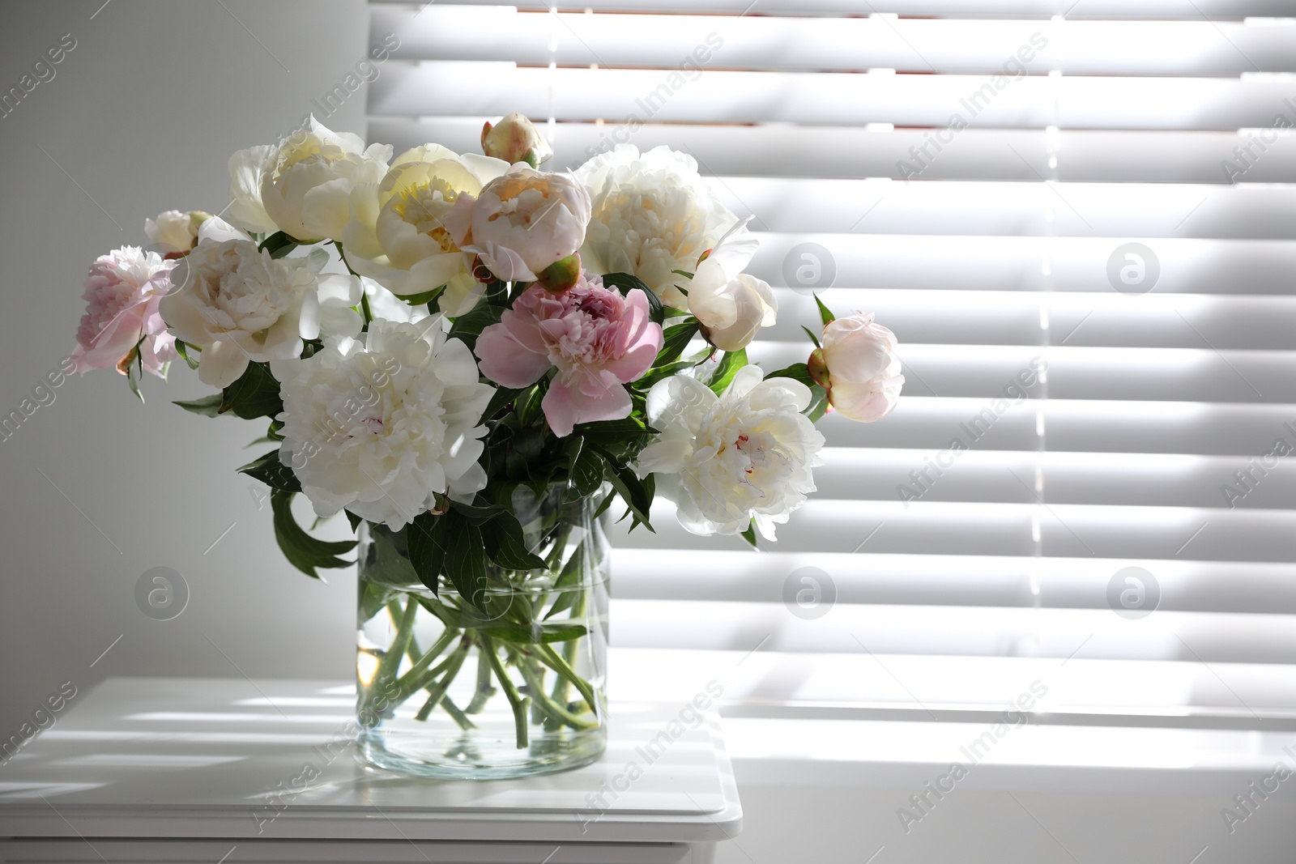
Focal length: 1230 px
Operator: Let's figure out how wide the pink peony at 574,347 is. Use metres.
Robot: 0.102 m
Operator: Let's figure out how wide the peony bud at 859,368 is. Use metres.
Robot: 0.052 m
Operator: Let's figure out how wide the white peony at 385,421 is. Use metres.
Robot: 0.120 m
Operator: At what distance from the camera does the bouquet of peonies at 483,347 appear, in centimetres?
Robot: Close to 69.6 cm.
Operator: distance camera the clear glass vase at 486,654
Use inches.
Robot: Maybe 32.1 in.
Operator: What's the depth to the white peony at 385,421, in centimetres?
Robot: That's 67.5 cm.
